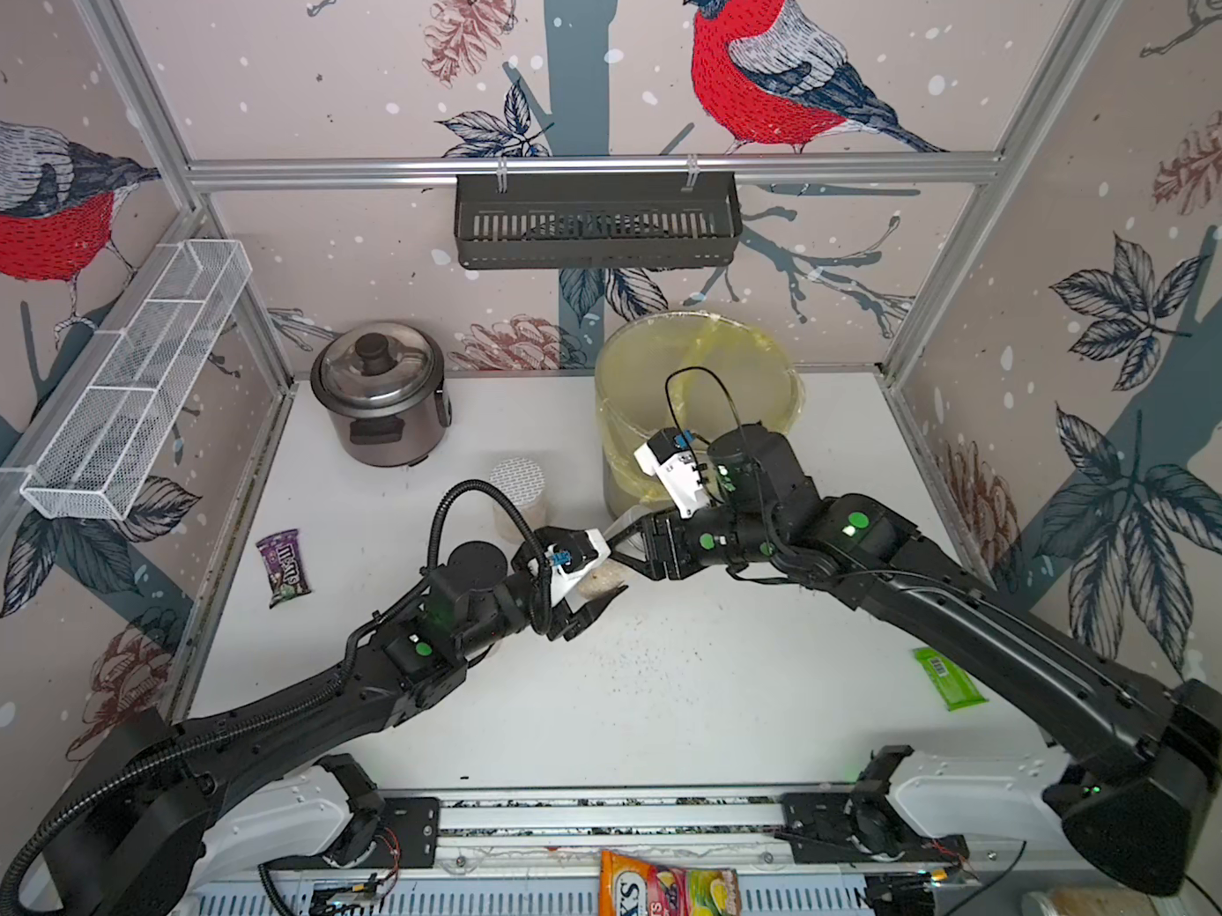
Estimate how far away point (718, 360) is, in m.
0.96
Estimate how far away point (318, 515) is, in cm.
105.0
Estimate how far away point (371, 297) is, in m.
1.15
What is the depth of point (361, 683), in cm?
54.9
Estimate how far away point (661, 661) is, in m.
0.88
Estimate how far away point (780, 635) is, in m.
0.91
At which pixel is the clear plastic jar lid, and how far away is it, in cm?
(763, 643), 89.9 cm
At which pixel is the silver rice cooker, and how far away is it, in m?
(381, 384), 0.982 m
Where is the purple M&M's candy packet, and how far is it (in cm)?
(281, 552), 97.7 cm
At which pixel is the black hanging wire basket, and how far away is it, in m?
(504, 223), 0.956 m
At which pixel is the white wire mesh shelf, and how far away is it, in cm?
(203, 273), 95.1 cm
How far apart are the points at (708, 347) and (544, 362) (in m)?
0.41
